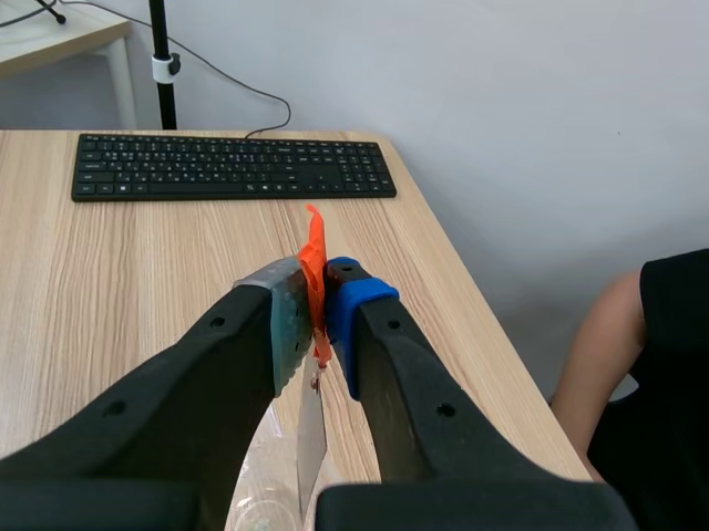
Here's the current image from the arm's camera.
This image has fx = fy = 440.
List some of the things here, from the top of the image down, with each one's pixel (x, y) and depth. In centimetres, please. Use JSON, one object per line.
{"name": "white table", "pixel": [37, 41], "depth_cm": 65.0}
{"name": "black metal pole", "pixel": [165, 91], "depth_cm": 61.8}
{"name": "black keyboard", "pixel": [108, 167], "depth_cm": 52.4}

